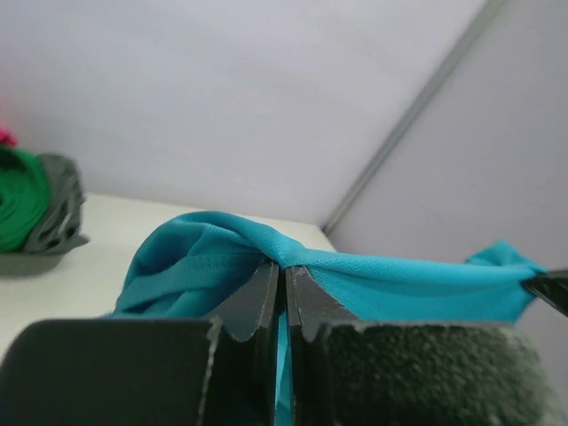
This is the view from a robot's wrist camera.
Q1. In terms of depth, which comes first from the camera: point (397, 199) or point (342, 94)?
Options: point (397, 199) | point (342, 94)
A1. point (342, 94)

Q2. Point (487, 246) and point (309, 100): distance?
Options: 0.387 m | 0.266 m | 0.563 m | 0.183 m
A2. 0.563 m

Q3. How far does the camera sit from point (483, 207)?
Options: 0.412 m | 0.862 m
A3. 0.862 m

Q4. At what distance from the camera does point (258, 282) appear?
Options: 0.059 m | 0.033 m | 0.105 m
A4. 0.105 m

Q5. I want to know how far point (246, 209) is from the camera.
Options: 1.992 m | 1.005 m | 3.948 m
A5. 1.005 m

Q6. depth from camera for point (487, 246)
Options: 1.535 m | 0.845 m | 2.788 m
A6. 0.845 m

